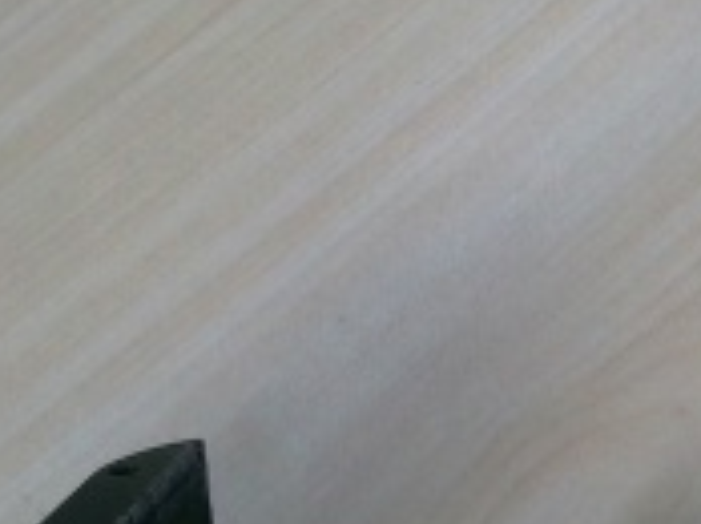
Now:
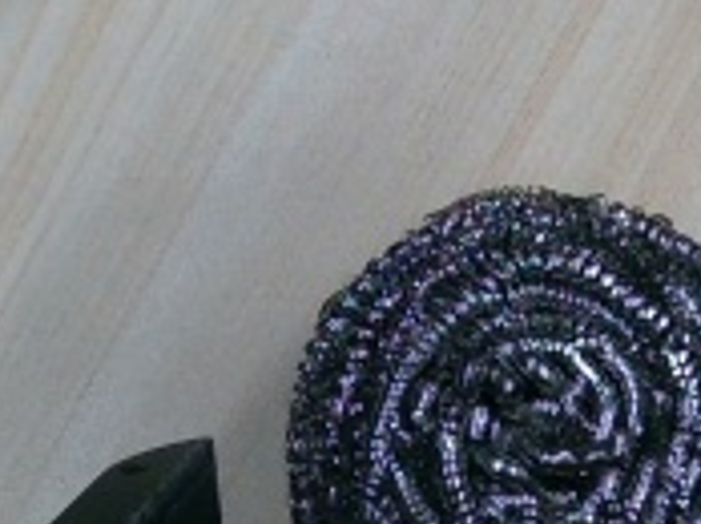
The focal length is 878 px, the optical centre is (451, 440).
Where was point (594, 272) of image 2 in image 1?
out of view
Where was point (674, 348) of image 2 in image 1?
out of view
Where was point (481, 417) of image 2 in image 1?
out of view
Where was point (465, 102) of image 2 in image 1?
out of view
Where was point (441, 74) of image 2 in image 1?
out of view
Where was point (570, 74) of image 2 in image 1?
out of view
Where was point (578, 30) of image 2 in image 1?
out of view
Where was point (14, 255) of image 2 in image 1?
out of view
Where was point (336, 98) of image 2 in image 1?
out of view
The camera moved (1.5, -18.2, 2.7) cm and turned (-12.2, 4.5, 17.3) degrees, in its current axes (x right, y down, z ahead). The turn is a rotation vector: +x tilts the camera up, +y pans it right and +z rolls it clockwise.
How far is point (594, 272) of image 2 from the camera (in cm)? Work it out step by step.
Match in image 1: out of view, so can't triangulate
Estimated depth ~ 9.2 cm
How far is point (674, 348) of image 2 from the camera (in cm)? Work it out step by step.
Match in image 1: out of view, so can't triangulate
Estimated depth ~ 9.0 cm
